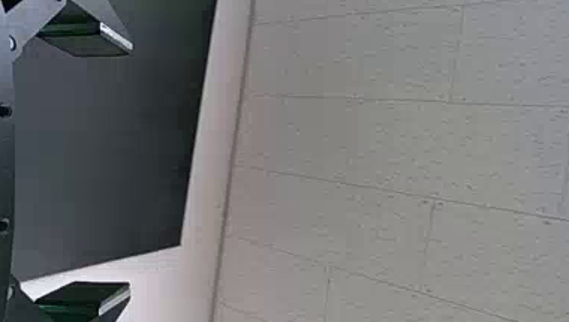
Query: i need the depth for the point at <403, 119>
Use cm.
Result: The depth is 103.8 cm.
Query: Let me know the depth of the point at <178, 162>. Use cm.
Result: Approximately 108.3 cm.
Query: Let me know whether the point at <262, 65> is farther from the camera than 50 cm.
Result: Yes.
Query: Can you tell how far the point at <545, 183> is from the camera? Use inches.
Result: Depth: 33.4 in.
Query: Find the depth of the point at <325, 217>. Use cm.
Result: Somewhere near 115.1 cm.
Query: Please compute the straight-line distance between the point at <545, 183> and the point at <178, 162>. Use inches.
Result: ~42.4 in
